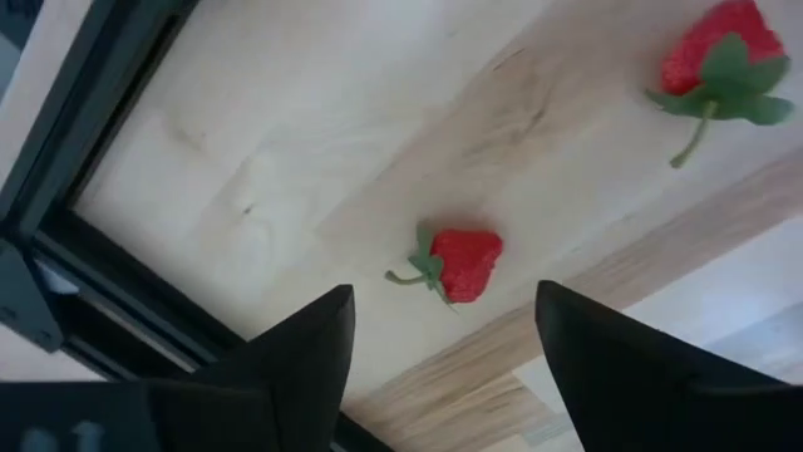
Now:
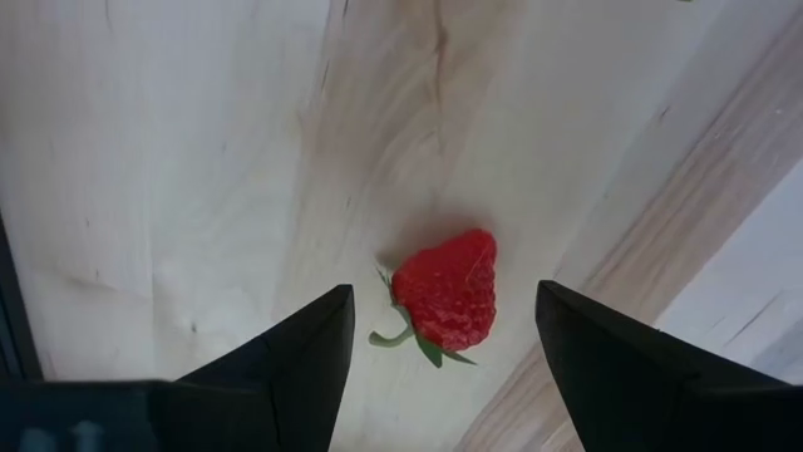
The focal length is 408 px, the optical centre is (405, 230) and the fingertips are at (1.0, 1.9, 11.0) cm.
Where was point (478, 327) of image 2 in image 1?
[474, 291]
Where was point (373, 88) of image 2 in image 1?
[485, 118]
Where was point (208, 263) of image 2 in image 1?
[297, 169]
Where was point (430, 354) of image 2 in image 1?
[441, 295]
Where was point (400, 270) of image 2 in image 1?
[444, 235]
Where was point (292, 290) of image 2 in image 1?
[347, 215]
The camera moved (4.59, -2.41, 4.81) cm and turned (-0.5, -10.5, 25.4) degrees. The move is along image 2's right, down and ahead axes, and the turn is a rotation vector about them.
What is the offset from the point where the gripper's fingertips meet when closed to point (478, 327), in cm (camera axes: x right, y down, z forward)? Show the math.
Match in image 1: (474, 291)
Lens distortion: small
With the camera's turn undone = (474, 291) rotated by (0.5, 10.5, -25.4) degrees = (572, 236)
Shift in x = 572 - 478 = 94 px
Pixels from centre = 572 - 405 = 167 px
Depth = (focal length * move right - pixels from centre * move ahead) / shift = (408 * 4.59 - 167 * 4.81) / 94 = (1872.72 - 803.27) / 94 = 1069.45 / 94 = 11.4 cm
Right of the camera = (x - centre x) * depth / focal length = (478 - 405) * 11.4 / 408 = 2.0 cm
Down from the camera = (y - centre y) * depth / focal length = (327 - 230) * 11.4 / 408 = 2.7 cm
From the fingertips = (right, down, depth) - fingertips = (2.0, 2.7, 11.4) - (1.0, 1.9, 11.0) = (1.0, 0.8, 0.4) cm
Is that point where the fingertips would close? yes
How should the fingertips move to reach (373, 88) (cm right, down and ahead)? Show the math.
Match in image 1: (485, 118)
Lens distortion: small
With the camera's turn undone = (485, 118) rotated by (0.5, 10.5, -25.4) degrees = (503, 68)
Shift in x = 503 - 373 = 130 px
Pixels from centre = 503 - 405 = 98 px
Depth = (focal length * move right - pixels from centre * move ahead) / shift = (408 * 4.59 - 98 * 4.81) / 130 = (1872.72 - 471.38) / 130 = 1401.34 / 130 = 10.8 cm
Right of the camera = (x - centre x) * depth / focal length = (373 - 405) * 10.8 / 408 = -0.8 cm
Down from the camera = (y - centre y) * depth / focal length = (88 - 230) * 10.8 / 408 = -3.8 cm
From the fingertips = (right, down, depth) - fingertips = (-0.8, -3.8, 10.8) - (1.0, 1.9, 11.0) = (-1.8, -5.7, -0.2) cm
Is that point where the fingertips would close? no
